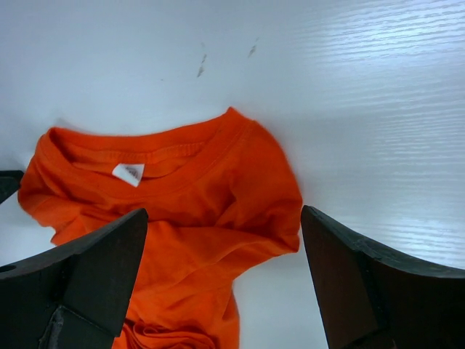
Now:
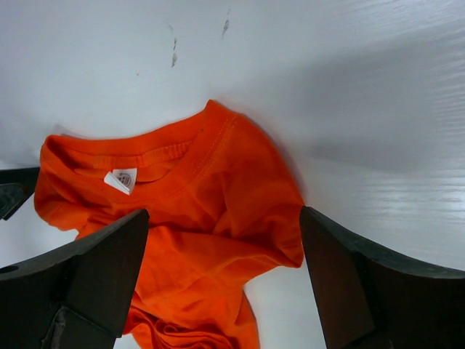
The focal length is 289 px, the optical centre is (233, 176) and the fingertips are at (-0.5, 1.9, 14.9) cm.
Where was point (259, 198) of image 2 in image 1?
[265, 193]
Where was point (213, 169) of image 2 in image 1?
[224, 167]
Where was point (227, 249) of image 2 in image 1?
[228, 239]
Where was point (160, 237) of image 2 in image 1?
[159, 231]
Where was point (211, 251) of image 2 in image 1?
[212, 242]
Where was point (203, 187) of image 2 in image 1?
[212, 183]
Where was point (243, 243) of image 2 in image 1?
[245, 233]
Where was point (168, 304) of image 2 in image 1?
[155, 300]
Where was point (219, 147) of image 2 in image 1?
[233, 148]
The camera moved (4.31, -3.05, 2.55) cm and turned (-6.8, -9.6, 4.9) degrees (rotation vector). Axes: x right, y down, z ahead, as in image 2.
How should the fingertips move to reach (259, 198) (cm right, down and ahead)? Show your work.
In image 1: (265, 193)
Lens distortion: small
Corrected for the turn = (265, 193) rotated by (6.8, 9.6, -4.9) degrees = (315, 154)
Disparity in x = 315 − 259 = 56 px
Pixels from centre = 315 − 233 = 82 px
Depth = (focal length × move right − pixels from centre × move ahead) ÷ disparity = (289 × 4.31 − 82 × 2.55) ÷ 56 = (1245.59 − 209.1) ÷ 56 = 1036.49 ÷ 56 = 18.5 cm
Right of the camera = (x − centre x) × depth ÷ focal length = (259 − 233) × 18.5 ÷ 289 = 1.7 cm
Down from the camera = (y − centre y) × depth ÷ focal length = (198 − 176) × 18.5 ÷ 289 = 1.4 cm
From the fingertips = (right, down, depth) − fingertips = (1.7, 1.4, 18.5) − (-0.5, 1.9, 14.9) = (2.2, -0.5, 3.6) cm
Is that point where the fingertips would close? no
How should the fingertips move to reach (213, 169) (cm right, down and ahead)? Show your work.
In image 1: (224, 167)
Lens distortion: small
Corrected for the turn = (224, 167) rotated by (6.8, 9.6, -4.9) degrees = (271, 131)
Disparity in x = 271 − 213 = 58 px
Pixels from centre = 271 − 233 = 38 px
Depth = (focal length × move right − pixels from centre × move ahead) ÷ disparity = (289 × 4.31 − 38 × 2.55) ÷ 58 = (1245.59 − 96.9) ÷ 58 = 1148.69 ÷ 58 = 19.8 cm
Right of the camera = (x − centre x) × depth ÷ focal length = (213 − 233) × 19.8 ÷ 289 = -1.4 cm
Down from the camera = (y − centre y) × depth ÷ focal length = (169 − 176) × 19.8 ÷ 289 = -0.5 cm
From the fingertips = (right, down, depth) − fingertips = (-1.4, -0.5, 19.8) − (-0.5, 1.9, 14.9) = (-0.9, -2.4, 4.9) cm
Is that point where the fingertips would close? no
